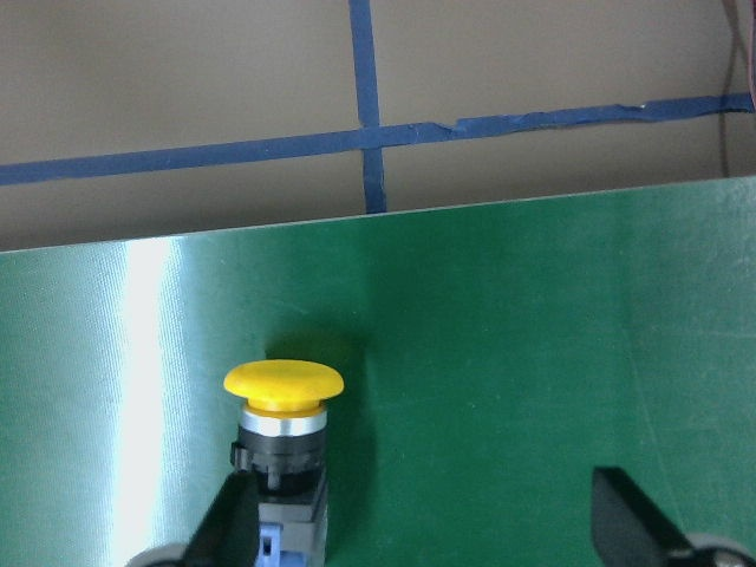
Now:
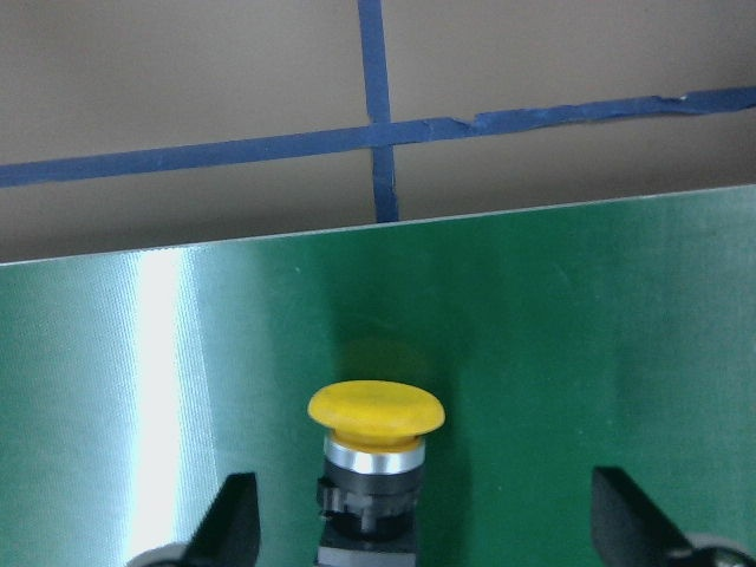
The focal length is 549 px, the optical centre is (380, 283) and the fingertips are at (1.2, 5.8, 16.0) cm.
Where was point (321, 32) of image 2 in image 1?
[317, 44]
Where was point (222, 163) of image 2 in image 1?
[225, 163]
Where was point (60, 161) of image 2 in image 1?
[74, 159]
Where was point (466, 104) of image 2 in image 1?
[449, 110]
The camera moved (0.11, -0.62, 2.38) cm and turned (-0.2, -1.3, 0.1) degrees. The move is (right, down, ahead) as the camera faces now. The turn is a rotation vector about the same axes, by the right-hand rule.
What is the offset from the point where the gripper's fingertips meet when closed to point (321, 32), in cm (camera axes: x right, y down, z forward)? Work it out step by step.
Same point in image 1: (317, 44)
Lens distortion: small
Without the rotation = (317, 44) rotated by (0.2, 1.3, -0.1) degrees = (329, 42)
Shift in y = 42 - 32 = 10 px
Pixels from centre = 42 - 283 = -241 px
Depth = (focal length · move down - pixels from centre · move ahead) / shift = (549 · (-0.62) - (-241) · 2.38) / 10 = (-340.38 - (-573.58)) / 10 = 233.2 / 10 = 23.3 cm
Right of the camera = (x - centre x) · depth / focal length = (321 - 380) · 23.3 / 549 = -2.5 cm
Down from the camera = (y - centre y) · depth / focal length = (32 - 283) · 23.3 / 549 = -10.7 cm
Offset = (right, down, depth) - fingertips = (-2.5, -10.7, 23.3) - (1.2, 5.8, 16.0) = (-3.7, -16.5, 7.3) cm
Is that point where the fingertips would close? no
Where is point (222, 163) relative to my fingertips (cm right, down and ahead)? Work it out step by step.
Same point in image 1: (225, 163)
Lens distortion: small
Without the rotation = (225, 163) rotated by (0.2, 1.3, -0.1) degrees = (238, 162)
Shift in x = 238 - 222 = 16 px
Pixels from centre = 238 - 380 = -142 px
Depth = (focal length · move right - pixels from centre · move ahead) / shift = (549 · 0.11 - (-142) · 2.38) / 16 = (60.39 - (-337.96)) / 16 = 398.35 / 16 = 24.9 cm
Right of the camera = (x - centre x) · depth / focal length = (222 - 380) · 24.9 / 549 = -7.2 cm
Down from the camera = (y - centre y) · depth / focal length = (163 - 283) · 24.9 / 549 = -5.4 cm
Offset = (right, down, depth) - fingertips = (-7.2, -5.4, 24.9) - (1.2, 5.8, 16.0) = (-8.4, -11.2, 8.9) cm
Is that point where the fingertips would close? no
